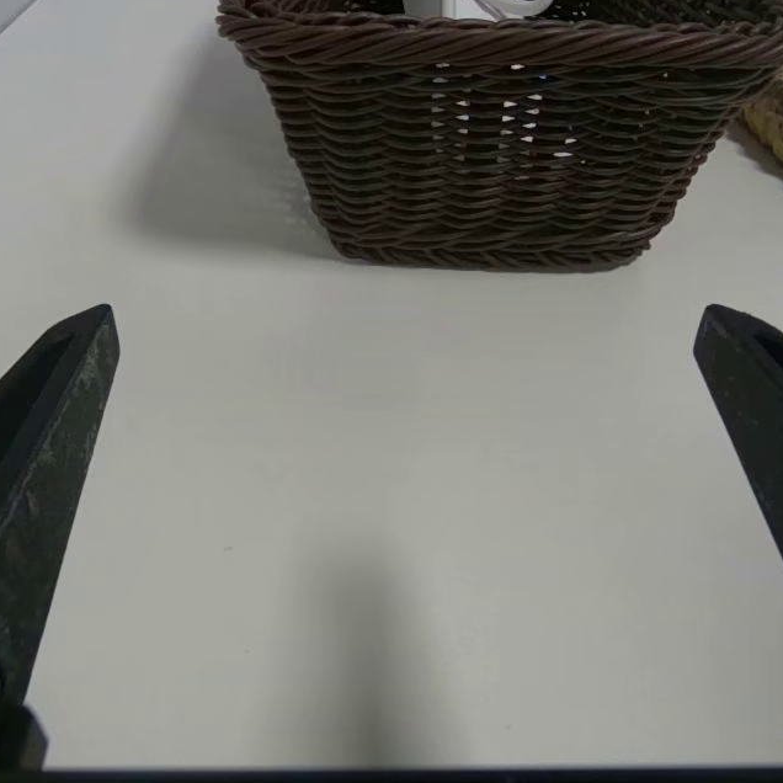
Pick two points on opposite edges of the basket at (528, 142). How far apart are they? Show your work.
True size ~ 16.4 cm
Opposite edges: (264, 84), (770, 84)
Apparent size = 770 - 264 = 506 px
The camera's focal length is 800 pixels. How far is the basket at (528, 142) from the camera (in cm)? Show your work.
Depth = focal length * true size / apparent size = 800 * 16.4 / 506 = 25.9 cm
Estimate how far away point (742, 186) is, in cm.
38.7
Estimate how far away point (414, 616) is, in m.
0.23
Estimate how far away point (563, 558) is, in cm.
23.8
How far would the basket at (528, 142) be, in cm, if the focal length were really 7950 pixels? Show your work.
Depth = focal length * true size / apparent size = 7950 * 16.4 / 506 = 257.7 cm
